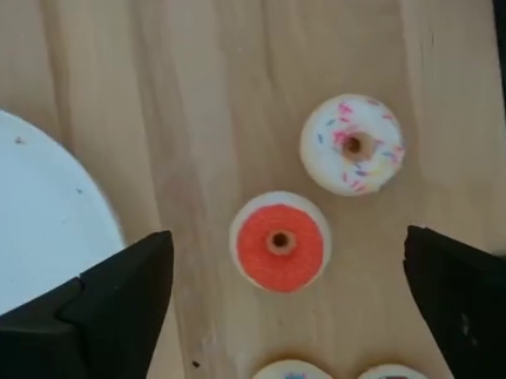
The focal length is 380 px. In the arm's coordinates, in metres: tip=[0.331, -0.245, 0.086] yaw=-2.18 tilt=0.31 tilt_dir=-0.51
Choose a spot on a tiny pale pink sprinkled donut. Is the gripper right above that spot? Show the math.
Tiny pale pink sprinkled donut: at (352, 146)
Going straight down, the gripper lands at: (278, 207)
Error right in the picture: about 0.036 m
Error up in the picture: about 0.029 m
Picture right, in the arm's axes = (cos(yaw), sin(yaw)) = (cos(-2.18), sin(-2.18)) = (-0.572, -0.820)
Picture up, in the arm's axes = (-sin(yaw), cos(yaw)) = (0.820, -0.572)
Move = error right * picture right + error up * picture up = 0.036 * (-0.572, -0.820) + 0.029 * (0.820, -0.572) = (0.003, -0.046) m
Goal = tip + move = (0.331, -0.245) + (0.003, -0.046) = (0.334, -0.291) m
Distance to move = sqrt(0.003^2 + (-0.046)^2) = 0.046 m
Lined up (within 0.02 m)? 0.046 >= 0.02, so no
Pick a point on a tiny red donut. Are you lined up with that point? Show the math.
Tiny red donut: at (281, 242)
Going straight down, the gripper lands at: (278, 207)
Error right in the picture: about 0.002 m
Error up in the picture: about -0.017 m
Picture right, in the arm's axes = (cos(yaw), sin(yaw)) = (cos(-2.18), sin(-2.18)) = (-0.572, -0.820)
Picture up, in the arm's axes = (-sin(yaw), cos(yaw)) = (0.820, -0.572)
Move = error right * picture right + error up * picture up = 0.002 * (-0.572, -0.820) + (-0.017) * (0.820, -0.572) = (-0.015, 0.008) m
Goal = tip + move = (0.331, -0.245) + (-0.015, 0.008) = (0.316, -0.237) m
Distance to move = sqrt((-0.015)^2 + 0.008^2) = 0.017 m
Lined up (within 0.02 m)? 0.017 < 0.02, so yes
